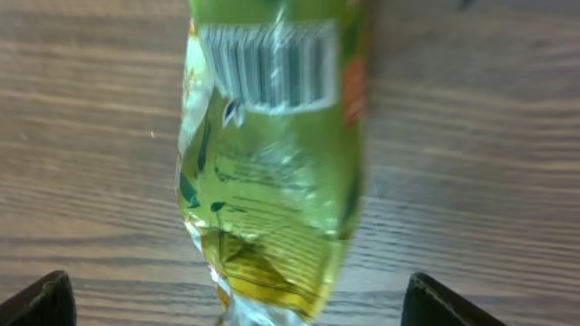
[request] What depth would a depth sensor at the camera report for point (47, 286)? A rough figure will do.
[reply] 80 mm.
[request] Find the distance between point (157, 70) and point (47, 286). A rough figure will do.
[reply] 98 mm.
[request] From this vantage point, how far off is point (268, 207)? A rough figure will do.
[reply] 123 mm.
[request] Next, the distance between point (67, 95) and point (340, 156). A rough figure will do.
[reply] 114 mm.
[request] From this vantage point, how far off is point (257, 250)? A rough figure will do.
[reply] 127 mm.
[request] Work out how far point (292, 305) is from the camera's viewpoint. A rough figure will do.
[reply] 132 mm.
